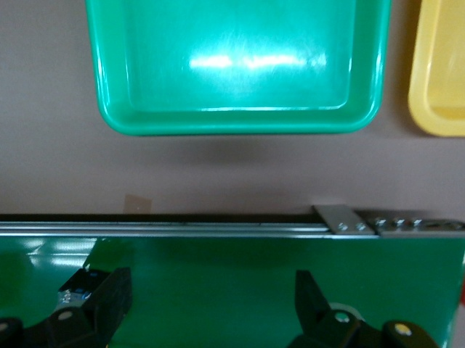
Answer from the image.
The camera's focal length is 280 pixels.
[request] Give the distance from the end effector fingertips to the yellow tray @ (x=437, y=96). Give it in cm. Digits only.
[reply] 25.8
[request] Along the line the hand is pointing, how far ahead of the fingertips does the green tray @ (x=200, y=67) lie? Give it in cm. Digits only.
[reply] 11.9
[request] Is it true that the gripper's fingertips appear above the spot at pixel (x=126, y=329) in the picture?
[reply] yes
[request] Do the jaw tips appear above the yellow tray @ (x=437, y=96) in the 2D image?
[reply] no
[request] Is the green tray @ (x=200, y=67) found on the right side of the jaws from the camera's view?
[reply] no
